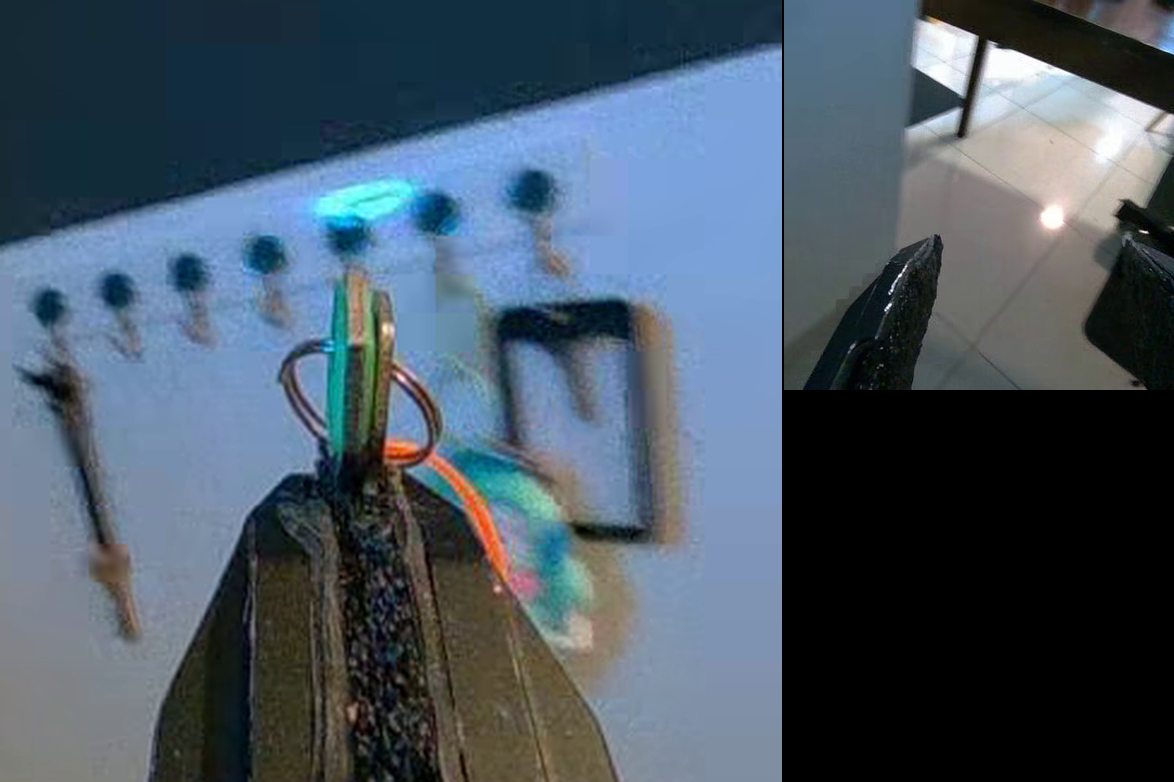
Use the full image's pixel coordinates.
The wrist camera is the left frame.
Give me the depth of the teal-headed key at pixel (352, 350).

103 millimeters

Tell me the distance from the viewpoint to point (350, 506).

94 millimeters

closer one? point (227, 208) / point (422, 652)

point (422, 652)

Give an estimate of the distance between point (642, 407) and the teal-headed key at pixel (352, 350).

326 millimeters

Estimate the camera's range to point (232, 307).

446 millimeters

